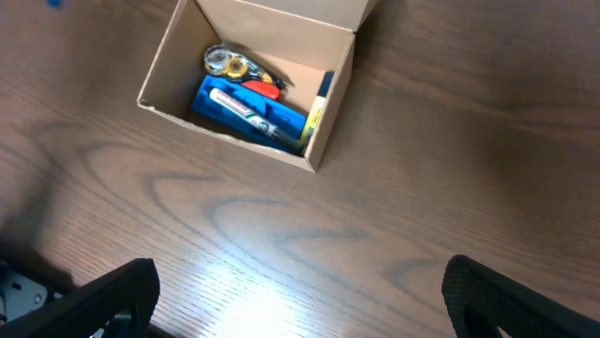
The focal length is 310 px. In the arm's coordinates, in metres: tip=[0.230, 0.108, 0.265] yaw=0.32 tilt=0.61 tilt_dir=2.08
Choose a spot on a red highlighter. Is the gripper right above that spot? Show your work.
Red highlighter: at (261, 87)
Going straight down, the gripper lands at: (328, 236)
Offset right in the picture: about -0.080 m
Offset up in the picture: about 0.180 m
Picture right, in the arm's axes = (cos(yaw), sin(yaw)) = (cos(0.32), sin(0.32)) = (0.949, 0.315)
Picture up, in the arm's axes = (-sin(yaw), cos(yaw)) = (-0.315, 0.949)
Move = offset right * picture right + offset up * picture up = -0.080 * (0.949, 0.315) + 0.180 * (-0.315, 0.949) = (-0.133, 0.146) m
New position = tip + move = (0.230, 0.108) + (-0.133, 0.146) = (0.097, 0.254) m
Distance to move = sqrt((-0.133)^2 + 0.146^2) = 0.197 m
Lined up (within 0.02 m)? 0.197 >= 0.02, so no
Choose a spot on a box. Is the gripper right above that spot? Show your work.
Box: at (292, 33)
Going straight down, the gripper lands at: (328, 236)
Offset right in the picture: about -0.035 m
Offset up in the picture: about 0.224 m
Picture right, in the arm's axes = (cos(yaw), sin(yaw)) = (cos(0.32), sin(0.32)) = (0.949, 0.315)
Picture up, in the arm's axes = (-sin(yaw), cos(yaw)) = (-0.315, 0.949)
Move = offset right * picture right + offset up * picture up = -0.035 * (0.949, 0.315) + 0.224 * (-0.315, 0.949) = (-0.104, 0.202) m
New position = tip + move = (0.230, 0.108) + (-0.104, 0.202) = (0.126, 0.310) m
Distance to move = sqrt((-0.104)^2 + 0.202^2) = 0.227 m
Lined up (within 0.02 m)? 0.227 >= 0.02, so no
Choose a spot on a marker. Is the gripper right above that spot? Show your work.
Marker: at (269, 130)
Going straight down, the gripper lands at: (328, 236)
Offset right in the picture: about -0.066 m
Offset up in the picture: about 0.122 m
Picture right, in the arm's axes = (cos(yaw), sin(yaw)) = (cos(0.32), sin(0.32)) = (0.949, 0.315)
Picture up, in the arm's axes = (-sin(yaw), cos(yaw)) = (-0.315, 0.949)
Move = offset right * picture right + offset up * picture up = -0.066 * (0.949, 0.315) + 0.122 * (-0.315, 0.949) = (-0.101, 0.095) m
New position = tip + move = (0.230, 0.108) + (-0.101, 0.095) = (0.129, 0.203) m
Distance to move = sqrt((-0.101)^2 + 0.095^2) = 0.139 m
Lined up (within 0.02 m)? 0.139 >= 0.02, so no
